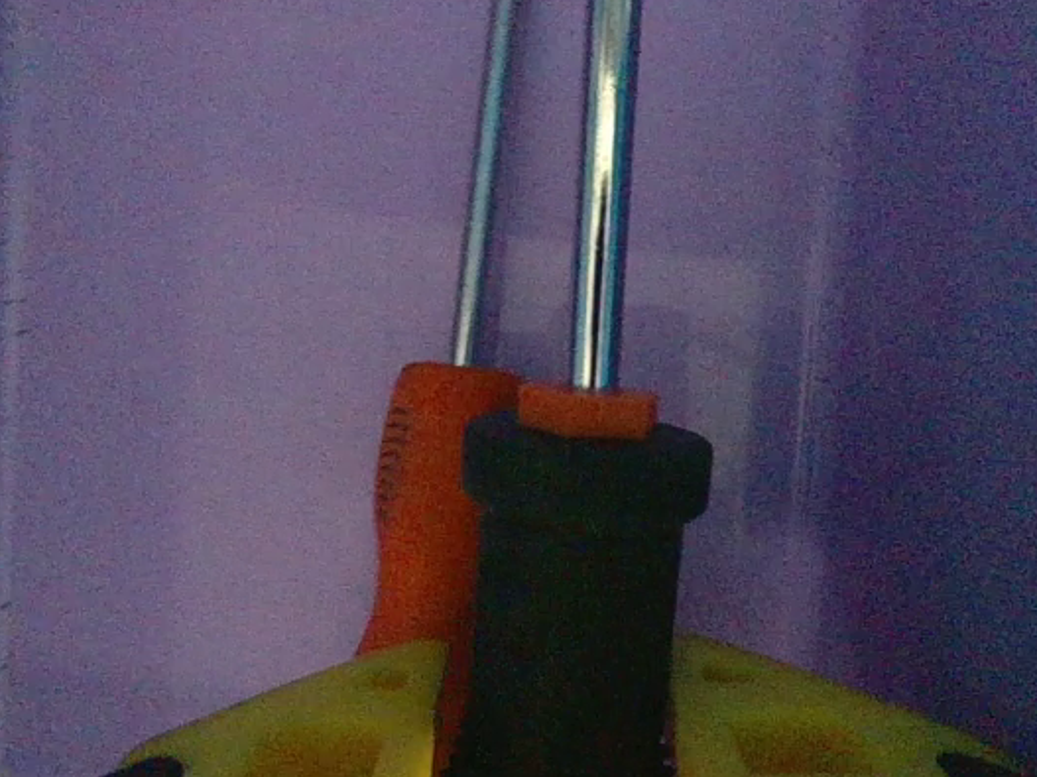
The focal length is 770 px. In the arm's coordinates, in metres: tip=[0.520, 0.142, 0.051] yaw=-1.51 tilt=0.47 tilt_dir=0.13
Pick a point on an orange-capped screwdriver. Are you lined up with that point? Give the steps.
Orange-capped screwdriver: pixel (579, 557)
Going straight down, the gripper lands at: (553, 673)
Gap right in the image ≈ 0.003 m
Gap up in the image ≈ 0.019 m
Image right, in the arm's axes = (cos(yaw), sin(yaw)) = (cos(-1.51), sin(-1.51)) = (0.061, -0.998)
Image up, in the arm's axes = (-sin(yaw), cos(yaw)) = (0.998, 0.061)
Move = gap right × image right + gap up × image up = 0.003 × (0.061, -0.998) + 0.019 × (0.998, 0.061) = (0.019, -0.002) m
Goal = tip + move = (0.520, 0.142) + (0.019, -0.002) = (0.539, 0.140) m
Length of the move = √(0.019² + (-0.002)²) = 0.019 m
Lined up (within 0.02 m)? 0.019 < 0.02, so yes
